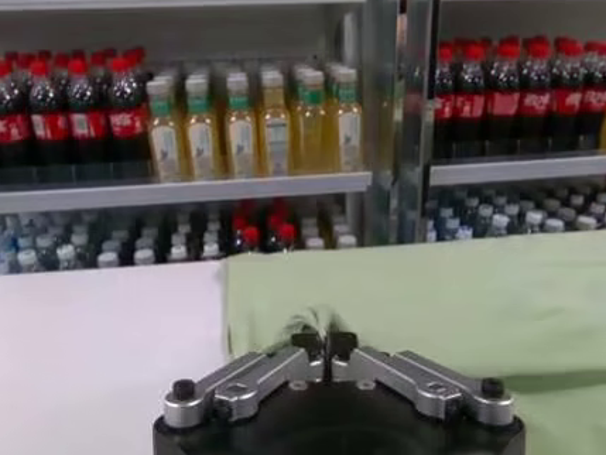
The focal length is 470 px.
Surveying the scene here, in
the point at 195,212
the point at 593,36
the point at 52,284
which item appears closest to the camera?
the point at 52,284

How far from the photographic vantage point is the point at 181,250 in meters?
0.979

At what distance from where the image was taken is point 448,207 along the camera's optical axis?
3.874 ft

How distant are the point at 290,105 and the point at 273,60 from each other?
0.998ft

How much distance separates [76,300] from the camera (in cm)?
35.0

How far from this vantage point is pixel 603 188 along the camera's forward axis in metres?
1.252

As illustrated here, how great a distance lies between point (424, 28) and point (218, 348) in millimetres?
675

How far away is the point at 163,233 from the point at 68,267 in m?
0.225

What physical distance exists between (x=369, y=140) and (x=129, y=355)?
73.5 centimetres

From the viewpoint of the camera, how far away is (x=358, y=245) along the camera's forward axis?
106.4 cm

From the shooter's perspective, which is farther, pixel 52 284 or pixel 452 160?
pixel 452 160

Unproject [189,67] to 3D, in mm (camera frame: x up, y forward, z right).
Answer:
(390, 1126, -276)

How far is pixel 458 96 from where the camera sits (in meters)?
0.950

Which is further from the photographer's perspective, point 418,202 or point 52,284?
point 418,202

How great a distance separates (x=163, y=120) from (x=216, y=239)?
283 millimetres

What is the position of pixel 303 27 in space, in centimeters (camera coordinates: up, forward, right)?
(50.7, 118.1, -0.1)

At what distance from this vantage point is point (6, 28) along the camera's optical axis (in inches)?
42.75

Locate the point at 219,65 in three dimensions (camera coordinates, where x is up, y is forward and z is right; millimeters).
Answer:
(393, 1127, -203)

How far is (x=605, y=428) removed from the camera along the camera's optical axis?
0.801 ft

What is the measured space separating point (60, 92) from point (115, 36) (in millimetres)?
334

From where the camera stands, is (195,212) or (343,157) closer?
(343,157)

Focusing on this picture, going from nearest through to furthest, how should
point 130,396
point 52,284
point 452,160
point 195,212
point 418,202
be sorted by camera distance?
point 130,396 < point 52,284 < point 418,202 < point 452,160 < point 195,212

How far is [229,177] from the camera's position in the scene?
0.944 metres
